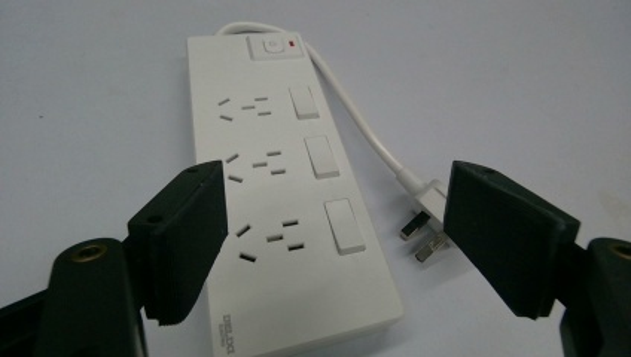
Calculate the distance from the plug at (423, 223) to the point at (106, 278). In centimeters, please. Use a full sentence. The actual distance between the plug at (423, 223) and the point at (106, 278) is close to 15.4 centimetres.
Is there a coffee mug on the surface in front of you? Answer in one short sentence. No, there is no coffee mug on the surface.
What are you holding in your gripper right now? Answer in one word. Nothing
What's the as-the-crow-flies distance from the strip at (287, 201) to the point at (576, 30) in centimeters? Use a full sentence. The actual distance between the strip at (287, 201) and the point at (576, 30) is close to 39.1 centimetres.
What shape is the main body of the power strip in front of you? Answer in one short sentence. It is a long rectangle.
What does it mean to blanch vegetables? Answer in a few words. Boil briefly, then chill quickly
